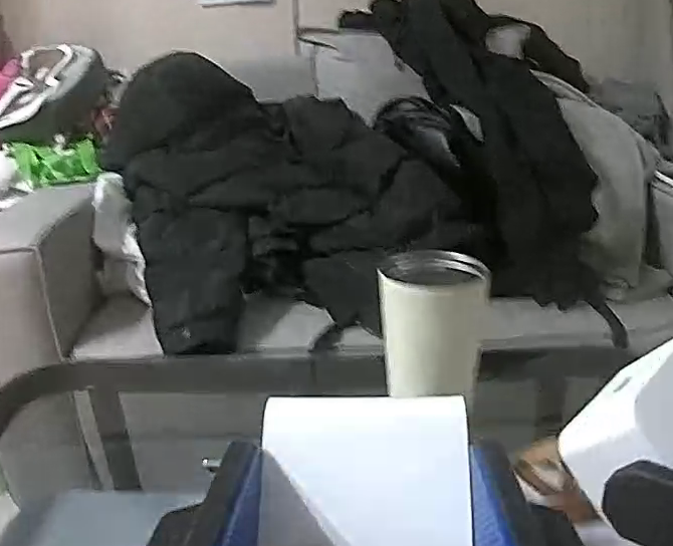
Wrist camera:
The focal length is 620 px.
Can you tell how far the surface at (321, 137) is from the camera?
107.6 centimeters.
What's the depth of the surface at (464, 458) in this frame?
11.5 centimeters.
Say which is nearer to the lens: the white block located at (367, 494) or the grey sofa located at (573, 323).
The white block.
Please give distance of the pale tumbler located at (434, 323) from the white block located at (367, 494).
34.3 centimeters.
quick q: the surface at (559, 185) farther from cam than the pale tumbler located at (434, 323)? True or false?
True.
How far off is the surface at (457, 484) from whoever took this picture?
11.2 centimeters.
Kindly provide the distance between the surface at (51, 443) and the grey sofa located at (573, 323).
72.1 centimeters.
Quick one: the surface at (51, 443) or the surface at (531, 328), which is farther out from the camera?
The surface at (531, 328).
